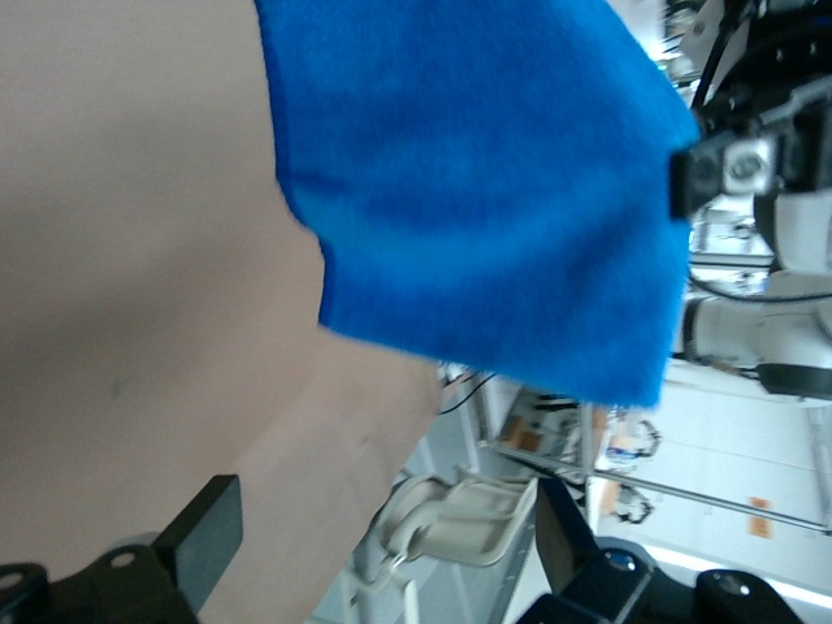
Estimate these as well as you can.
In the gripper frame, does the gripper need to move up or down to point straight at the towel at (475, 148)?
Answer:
It's up in the gripper's frame.
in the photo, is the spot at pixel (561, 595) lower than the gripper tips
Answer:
Yes.
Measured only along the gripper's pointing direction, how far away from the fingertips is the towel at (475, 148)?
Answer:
About 6 millimetres along the axis.
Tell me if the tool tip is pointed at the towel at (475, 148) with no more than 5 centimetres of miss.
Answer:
No
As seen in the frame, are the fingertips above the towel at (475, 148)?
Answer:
No.
